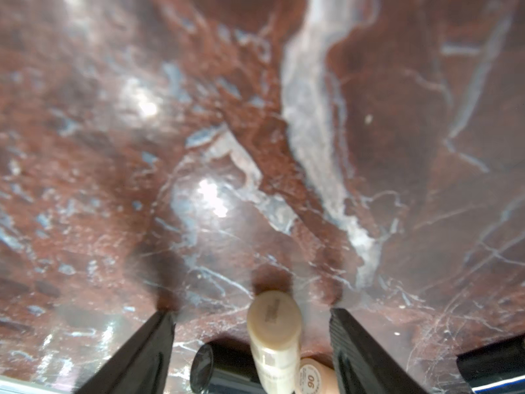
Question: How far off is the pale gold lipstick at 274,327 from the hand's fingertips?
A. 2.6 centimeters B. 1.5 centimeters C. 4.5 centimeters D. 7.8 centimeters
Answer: A

